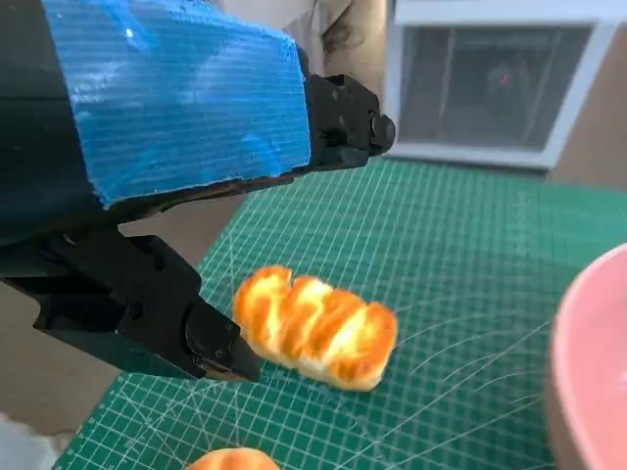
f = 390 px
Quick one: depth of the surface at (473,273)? 30.7cm
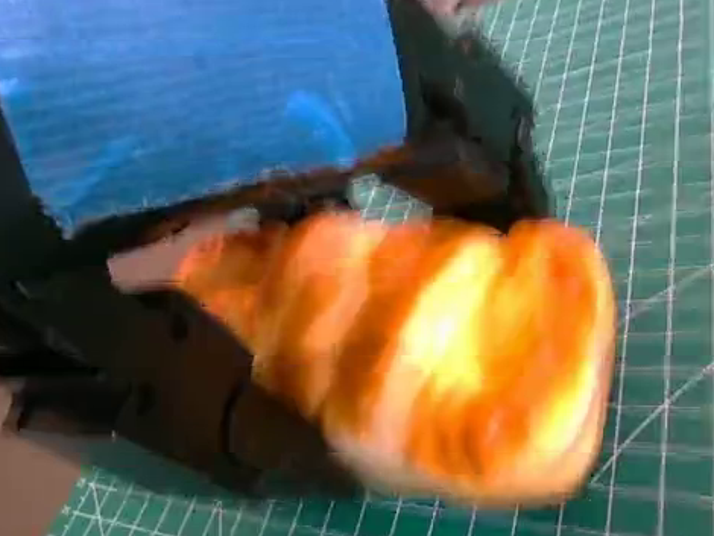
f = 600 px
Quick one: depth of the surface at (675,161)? 16.9cm
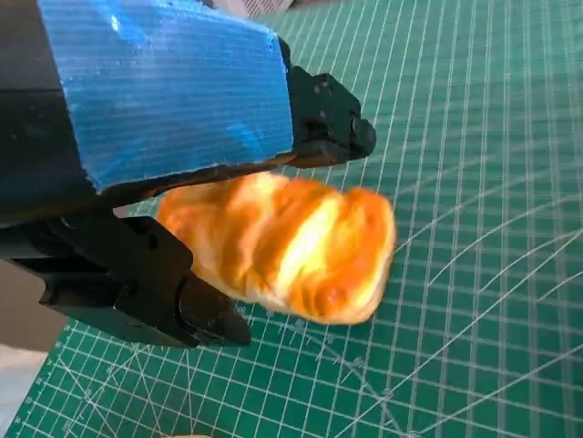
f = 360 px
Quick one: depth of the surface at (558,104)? 17.4cm
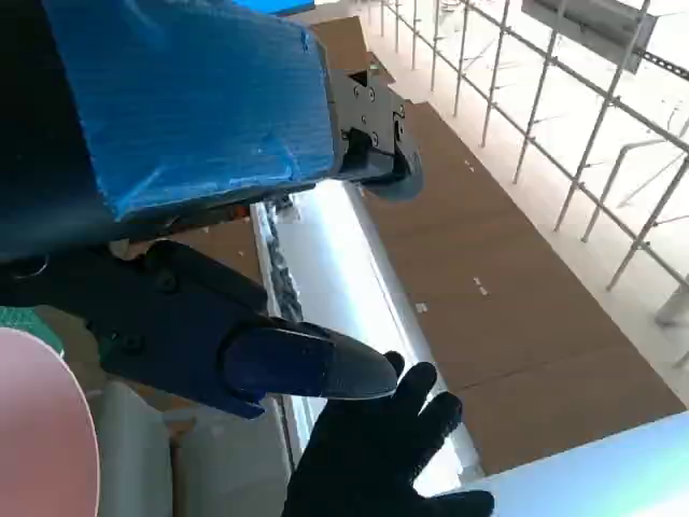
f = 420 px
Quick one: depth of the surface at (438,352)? 238.3cm
